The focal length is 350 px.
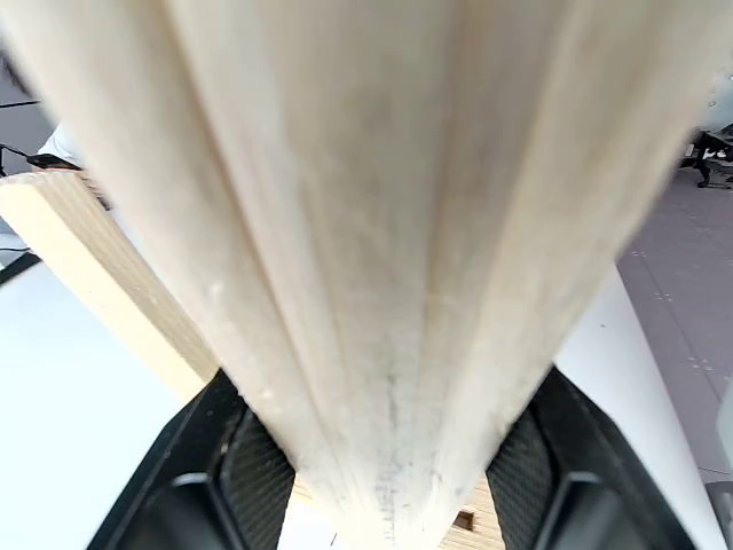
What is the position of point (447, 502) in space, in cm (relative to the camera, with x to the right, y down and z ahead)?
(1.6, 4.6, 7.8)

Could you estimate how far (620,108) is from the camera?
35 mm

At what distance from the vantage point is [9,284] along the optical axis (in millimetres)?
576

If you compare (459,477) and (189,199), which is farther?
(459,477)

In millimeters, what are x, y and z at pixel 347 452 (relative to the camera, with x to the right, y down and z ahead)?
(-5, 29, 65)

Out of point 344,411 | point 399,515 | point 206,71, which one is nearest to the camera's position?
point 206,71

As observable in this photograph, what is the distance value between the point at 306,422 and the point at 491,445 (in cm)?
3.5

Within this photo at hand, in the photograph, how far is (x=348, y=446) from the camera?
0.06 meters

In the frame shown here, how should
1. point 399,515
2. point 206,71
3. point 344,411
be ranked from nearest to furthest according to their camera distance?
point 206,71, point 344,411, point 399,515

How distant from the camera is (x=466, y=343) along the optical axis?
5.1cm

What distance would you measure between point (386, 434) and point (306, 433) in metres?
0.01

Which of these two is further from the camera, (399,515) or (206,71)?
(399,515)

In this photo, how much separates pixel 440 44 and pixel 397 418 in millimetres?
52

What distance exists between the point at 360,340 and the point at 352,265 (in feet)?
0.04

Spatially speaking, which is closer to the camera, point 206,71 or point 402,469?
point 206,71

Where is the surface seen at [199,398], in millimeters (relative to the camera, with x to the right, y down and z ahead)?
(-32, 18, 62)

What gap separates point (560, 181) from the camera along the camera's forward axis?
0.04 metres

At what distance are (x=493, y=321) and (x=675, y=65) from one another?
33mm

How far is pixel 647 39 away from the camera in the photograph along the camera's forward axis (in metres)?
0.03

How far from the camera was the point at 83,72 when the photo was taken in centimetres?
3.4

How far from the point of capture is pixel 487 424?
0.204 feet

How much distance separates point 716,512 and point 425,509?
29.5cm

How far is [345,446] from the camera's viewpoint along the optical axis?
0.06 m
